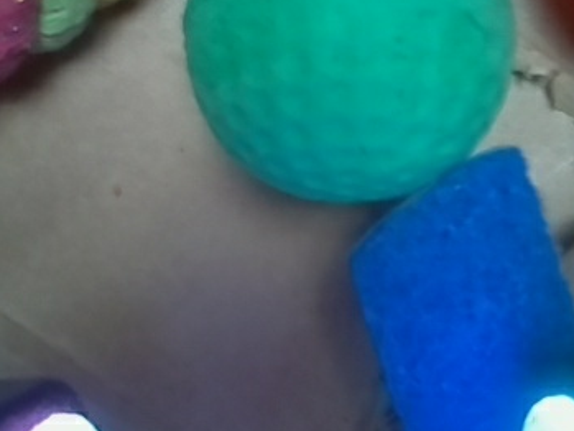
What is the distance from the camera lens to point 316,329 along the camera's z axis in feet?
0.299

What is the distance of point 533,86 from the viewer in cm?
8.6

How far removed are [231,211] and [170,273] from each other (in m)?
0.015

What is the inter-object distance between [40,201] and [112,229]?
0.043 ft

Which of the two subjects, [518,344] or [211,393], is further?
[211,393]

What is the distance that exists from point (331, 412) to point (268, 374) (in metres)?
0.013

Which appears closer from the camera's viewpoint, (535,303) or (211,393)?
(535,303)

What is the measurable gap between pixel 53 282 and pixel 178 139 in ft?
0.107

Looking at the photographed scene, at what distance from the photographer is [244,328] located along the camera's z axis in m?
0.092

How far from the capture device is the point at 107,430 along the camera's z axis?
0.306 ft

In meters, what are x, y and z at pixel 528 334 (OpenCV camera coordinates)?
(0.032, 0.016, 0.072)

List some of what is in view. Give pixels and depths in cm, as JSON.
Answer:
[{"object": "green ball", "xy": [347, 33], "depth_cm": 5.7}]

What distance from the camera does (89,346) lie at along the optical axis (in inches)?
3.64

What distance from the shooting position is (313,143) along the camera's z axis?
6.2cm

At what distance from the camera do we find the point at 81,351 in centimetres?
9.3

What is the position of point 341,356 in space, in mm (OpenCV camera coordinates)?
(9, 24, 91)

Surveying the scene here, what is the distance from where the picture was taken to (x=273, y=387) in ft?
0.303
